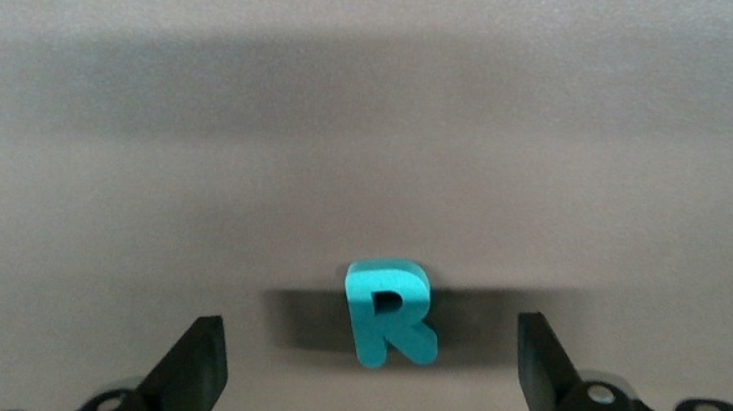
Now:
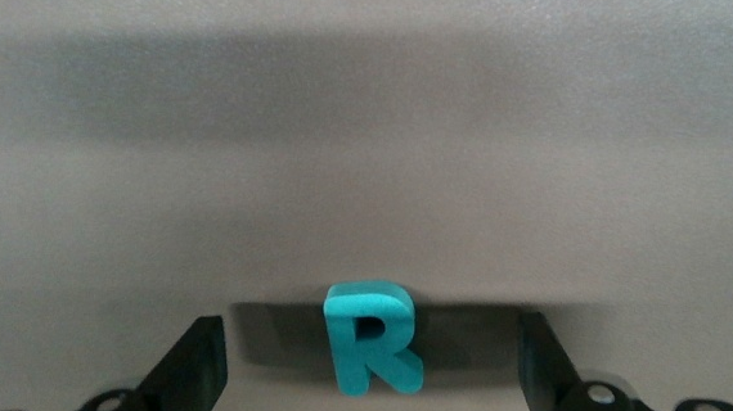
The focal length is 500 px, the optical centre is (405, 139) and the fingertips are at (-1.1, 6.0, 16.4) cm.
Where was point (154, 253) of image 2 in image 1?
[167, 242]
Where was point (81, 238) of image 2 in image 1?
[94, 228]
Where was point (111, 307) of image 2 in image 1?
[123, 295]
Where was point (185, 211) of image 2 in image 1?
[192, 202]
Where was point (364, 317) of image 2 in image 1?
[383, 291]
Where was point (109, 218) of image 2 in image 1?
[118, 209]
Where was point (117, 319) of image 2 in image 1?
[130, 307]
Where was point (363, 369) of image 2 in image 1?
[381, 340]
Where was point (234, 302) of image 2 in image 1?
[247, 287]
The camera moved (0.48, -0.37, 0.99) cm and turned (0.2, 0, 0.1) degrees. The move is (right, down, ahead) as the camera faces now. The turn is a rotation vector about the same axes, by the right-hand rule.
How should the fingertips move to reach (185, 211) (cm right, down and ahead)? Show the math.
Match in image 1: (192, 202)
Lens distortion: small
With the camera's turn undone = (192, 202) rotated by (-0.2, 0, -0.1) degrees = (192, 204)
Parallax in x = 192 - 185 = 7 px, too small to triangulate
Depth ≈ 14.5 cm
Right of the camera = (x - centre x) × depth / focal length = (185 - 405) × 14.5 / 500 = -6.4 cm
Down from the camera = (y - centre y) × depth / focal length = (211 - 139) × 14.5 / 500 = 2.1 cm
From the fingertips = (right, down, depth) - fingertips = (-6.4, 2.1, 14.5) - (-1.1, 6.0, 16.4) = (-5.3, -3.9, -1.9) cm
Would the fingertips close on that exact spot? no
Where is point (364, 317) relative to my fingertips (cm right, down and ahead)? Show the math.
Match in image 1: (383, 291)
Lens distortion: small
With the camera's turn undone = (383, 291) rotated by (-0.2, 0, -0.1) degrees = (383, 293)
Parallax in y = 293 - 317 = -24 px
Pixels from centre = 293 - 139 = 154 px
Depth = (focal length × move down - pixels from centre × move ahead) / parallax = (500 × (-0.37) - 154 × 0.99) / (-24) = (-185 - 152.46) / (-24) = -337.46 / (-24) = 14.1 cm
Right of the camera = (x - centre x) × depth / focal length = (364 - 405) × 14.1 / 500 = -1.2 cm
Down from the camera = (y - centre y) × depth / focal length = (317 - 139) × 14.1 / 500 = 5.0 cm
From the fingertips = (right, down, depth) - fingertips = (-1.2, 5.0, 14.1) - (-1.1, 6.0, 16.4) = (-0.1, -1.0, -2.3) cm
Would the fingertips close on that exact spot? maybe
